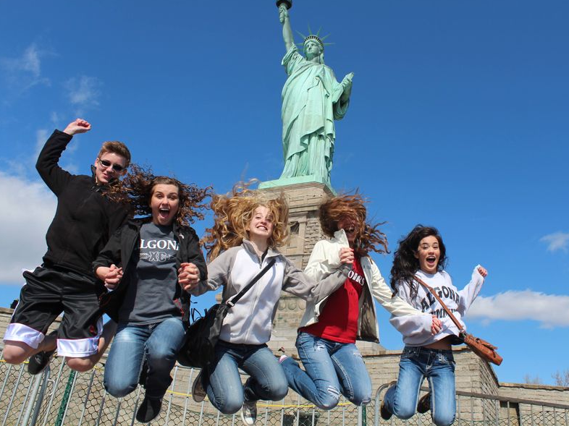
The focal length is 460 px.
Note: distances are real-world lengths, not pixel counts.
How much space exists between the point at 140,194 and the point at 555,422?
6.07 metres

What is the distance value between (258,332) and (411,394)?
5.13 ft

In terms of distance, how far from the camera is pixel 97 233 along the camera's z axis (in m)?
3.88

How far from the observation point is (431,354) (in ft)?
14.2

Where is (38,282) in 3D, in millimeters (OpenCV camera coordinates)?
(-1908, 540, 3592)

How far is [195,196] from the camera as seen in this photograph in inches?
167

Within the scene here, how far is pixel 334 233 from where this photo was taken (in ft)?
15.1

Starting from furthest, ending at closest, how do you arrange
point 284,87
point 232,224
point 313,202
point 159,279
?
1. point 284,87
2. point 313,202
3. point 232,224
4. point 159,279

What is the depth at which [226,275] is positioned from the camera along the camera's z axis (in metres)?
3.92

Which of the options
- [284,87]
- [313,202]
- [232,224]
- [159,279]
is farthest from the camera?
[284,87]

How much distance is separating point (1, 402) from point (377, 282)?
7.20 m

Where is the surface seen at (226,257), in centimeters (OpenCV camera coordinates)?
(-50, 39, 399)

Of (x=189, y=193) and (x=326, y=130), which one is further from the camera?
(x=326, y=130)

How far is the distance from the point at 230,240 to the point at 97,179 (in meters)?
1.31

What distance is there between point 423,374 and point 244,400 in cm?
172

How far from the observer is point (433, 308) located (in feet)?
14.7

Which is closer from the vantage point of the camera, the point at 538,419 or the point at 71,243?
the point at 71,243

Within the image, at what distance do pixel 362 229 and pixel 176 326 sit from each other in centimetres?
210

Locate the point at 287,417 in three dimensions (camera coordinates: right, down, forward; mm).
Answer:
(54, 4273, 9652)

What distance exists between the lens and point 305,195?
55.4 ft

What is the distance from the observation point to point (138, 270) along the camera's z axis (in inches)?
145

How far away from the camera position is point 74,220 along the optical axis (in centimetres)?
382

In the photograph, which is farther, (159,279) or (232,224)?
(232,224)
